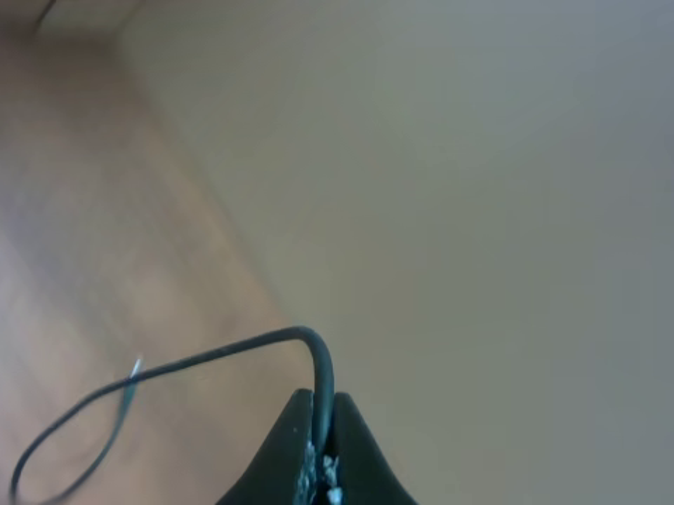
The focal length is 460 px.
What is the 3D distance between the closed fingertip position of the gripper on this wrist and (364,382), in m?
0.600

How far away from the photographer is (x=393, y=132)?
535 millimetres

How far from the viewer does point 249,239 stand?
0.666 metres

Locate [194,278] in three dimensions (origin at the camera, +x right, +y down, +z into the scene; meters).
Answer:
(-0.175, 0.032, 0.555)

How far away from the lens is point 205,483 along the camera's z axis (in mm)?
457

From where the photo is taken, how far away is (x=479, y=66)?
477 mm

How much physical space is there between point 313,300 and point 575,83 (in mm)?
413

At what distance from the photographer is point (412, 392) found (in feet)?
2.115

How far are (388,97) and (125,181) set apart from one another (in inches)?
12.69

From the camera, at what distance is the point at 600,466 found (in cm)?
56.9

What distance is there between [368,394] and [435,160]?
35.7cm

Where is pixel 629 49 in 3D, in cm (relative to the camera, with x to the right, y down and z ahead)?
(27.1, -18.8, 42.3)

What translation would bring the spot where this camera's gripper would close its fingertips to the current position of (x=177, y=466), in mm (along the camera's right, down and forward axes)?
(-154, 177, 347)

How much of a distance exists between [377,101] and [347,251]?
0.641 ft

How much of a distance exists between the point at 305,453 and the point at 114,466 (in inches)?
16.25

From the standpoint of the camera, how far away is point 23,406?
360mm

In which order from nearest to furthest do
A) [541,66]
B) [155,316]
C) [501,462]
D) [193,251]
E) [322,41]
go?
[541,66] < [155,316] < [322,41] < [193,251] < [501,462]

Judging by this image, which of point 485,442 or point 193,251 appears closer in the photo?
point 193,251

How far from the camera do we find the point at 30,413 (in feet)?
1.186

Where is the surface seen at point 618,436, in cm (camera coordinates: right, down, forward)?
(33.9, 22.2, 54.9)

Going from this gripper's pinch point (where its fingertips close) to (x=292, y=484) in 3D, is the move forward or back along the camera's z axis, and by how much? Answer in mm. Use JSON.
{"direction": "back", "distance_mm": 36}

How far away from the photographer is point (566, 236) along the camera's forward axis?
499 mm

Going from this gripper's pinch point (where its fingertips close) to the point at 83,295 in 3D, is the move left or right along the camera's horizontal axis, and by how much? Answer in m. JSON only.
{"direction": "left", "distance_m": 0.244}

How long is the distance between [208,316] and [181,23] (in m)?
0.386

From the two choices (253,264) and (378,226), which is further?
(253,264)

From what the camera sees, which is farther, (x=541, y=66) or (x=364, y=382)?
(x=364, y=382)

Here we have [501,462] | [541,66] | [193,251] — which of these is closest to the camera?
[541,66]
